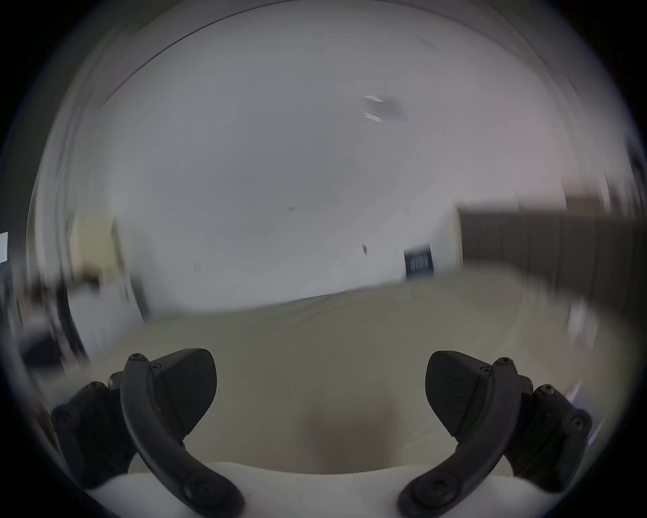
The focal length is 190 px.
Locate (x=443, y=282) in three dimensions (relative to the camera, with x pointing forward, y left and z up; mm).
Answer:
(697, -500, -97)

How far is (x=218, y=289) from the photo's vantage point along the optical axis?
1016 mm

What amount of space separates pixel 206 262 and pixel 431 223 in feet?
4.323

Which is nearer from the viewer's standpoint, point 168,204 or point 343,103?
point 343,103

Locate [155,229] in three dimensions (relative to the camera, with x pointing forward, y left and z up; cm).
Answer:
(94.6, 112.4, 20.2)

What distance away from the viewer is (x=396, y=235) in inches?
38.61

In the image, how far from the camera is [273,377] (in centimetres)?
38.7

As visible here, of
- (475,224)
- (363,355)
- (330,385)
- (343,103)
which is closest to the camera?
(330,385)

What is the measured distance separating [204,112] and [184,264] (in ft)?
3.268

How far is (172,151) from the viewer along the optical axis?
86.2cm

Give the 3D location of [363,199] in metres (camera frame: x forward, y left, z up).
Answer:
(0.948, -0.205, 0.310)

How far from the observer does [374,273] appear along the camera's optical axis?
3.314 feet

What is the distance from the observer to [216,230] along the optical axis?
96.0 cm

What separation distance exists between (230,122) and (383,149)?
2.948 ft

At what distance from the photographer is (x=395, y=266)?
3.303ft

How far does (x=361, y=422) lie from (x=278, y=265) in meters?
0.846

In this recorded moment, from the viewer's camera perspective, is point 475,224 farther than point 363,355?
Yes

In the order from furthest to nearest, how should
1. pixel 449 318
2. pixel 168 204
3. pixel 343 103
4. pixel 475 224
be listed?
pixel 168 204, pixel 343 103, pixel 475 224, pixel 449 318

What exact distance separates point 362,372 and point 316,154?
0.965 meters

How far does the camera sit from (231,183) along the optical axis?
0.919 metres

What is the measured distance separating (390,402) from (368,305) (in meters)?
0.440

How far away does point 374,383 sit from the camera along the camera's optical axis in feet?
1.073

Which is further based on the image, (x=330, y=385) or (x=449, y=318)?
(x=449, y=318)
